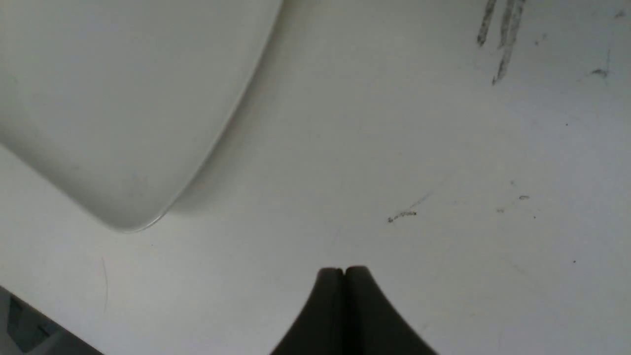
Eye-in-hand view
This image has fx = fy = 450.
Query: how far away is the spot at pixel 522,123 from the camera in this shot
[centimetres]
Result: Estimated at 23.6 centimetres.
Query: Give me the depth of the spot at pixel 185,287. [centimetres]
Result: Roughly 30.1 centimetres.
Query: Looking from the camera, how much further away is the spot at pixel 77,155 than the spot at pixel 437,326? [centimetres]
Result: Something like 6.5 centimetres.
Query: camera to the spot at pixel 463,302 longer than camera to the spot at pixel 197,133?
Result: No.
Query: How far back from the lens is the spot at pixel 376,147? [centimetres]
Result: About 25.9 centimetres from the camera.
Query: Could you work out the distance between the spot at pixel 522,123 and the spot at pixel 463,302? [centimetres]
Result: About 10.2 centimetres, straight-line.
